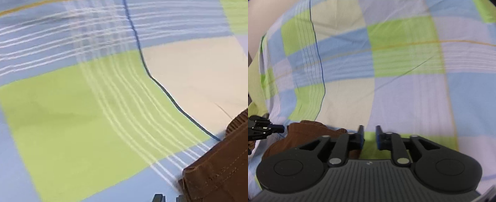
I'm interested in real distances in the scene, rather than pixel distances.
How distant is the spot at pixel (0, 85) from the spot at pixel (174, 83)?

20.1 centimetres

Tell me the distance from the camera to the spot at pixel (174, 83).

31.8 centimetres

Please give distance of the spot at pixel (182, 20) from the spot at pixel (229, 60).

9.0 centimetres

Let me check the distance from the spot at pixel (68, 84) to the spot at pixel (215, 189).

18.2 centimetres

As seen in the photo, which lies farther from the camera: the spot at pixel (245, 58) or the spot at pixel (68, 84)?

The spot at pixel (245, 58)

